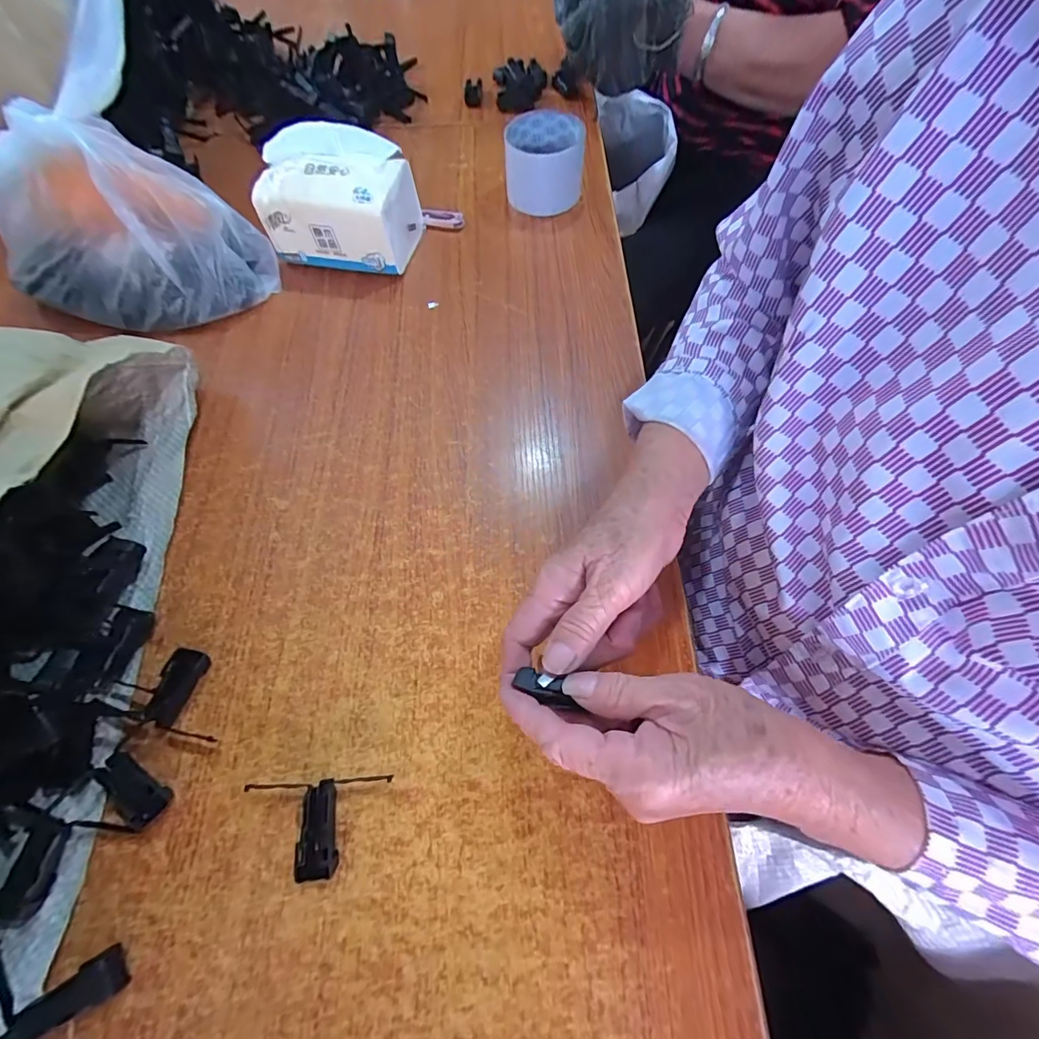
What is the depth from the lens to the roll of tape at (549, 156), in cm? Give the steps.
Edge pixels: (544, 109), (544, 217)
True span across the line of sight ~ 12.0 cm
Span in pixels = 217 - 109 = 108 px
Focal length ~ 460 px
Depth = focal length * true span / span in pixels = 460 * 12.0 / 108 = 51.1 cm
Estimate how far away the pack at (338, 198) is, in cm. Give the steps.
Edge pixels: (251, 199), (419, 199)
True span across the line of sight ~ 17.1 cm
Span in pixels = 419 - 251 = 168 px
Depth = focal length * true span / span in pixels = 460 * 17.1 / 168 = 46.8 cm
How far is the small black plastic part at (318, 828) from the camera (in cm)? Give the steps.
Edge pixels: (248, 783), (388, 783)
True span across the line of sight ~ 8.2 cm
Span in pixels = 388 - 248 = 140 px
Depth = focal length * true span / span in pixels = 460 * 8.2 / 140 = 26.9 cm
